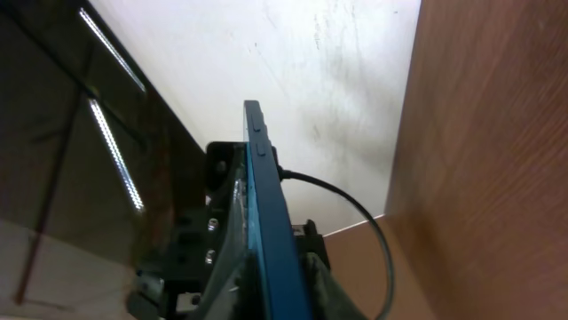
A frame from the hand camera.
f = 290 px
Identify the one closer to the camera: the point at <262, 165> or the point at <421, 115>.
point at <262, 165>
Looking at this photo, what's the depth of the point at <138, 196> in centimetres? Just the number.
193.6
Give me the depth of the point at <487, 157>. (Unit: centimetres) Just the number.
36.3
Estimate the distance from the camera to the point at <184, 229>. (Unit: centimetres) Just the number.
18.7
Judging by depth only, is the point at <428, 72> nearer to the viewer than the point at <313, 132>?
yes
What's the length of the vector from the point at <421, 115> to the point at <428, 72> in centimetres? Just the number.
8.8
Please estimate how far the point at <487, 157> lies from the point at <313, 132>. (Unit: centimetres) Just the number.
27.7
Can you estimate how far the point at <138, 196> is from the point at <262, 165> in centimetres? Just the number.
207.4
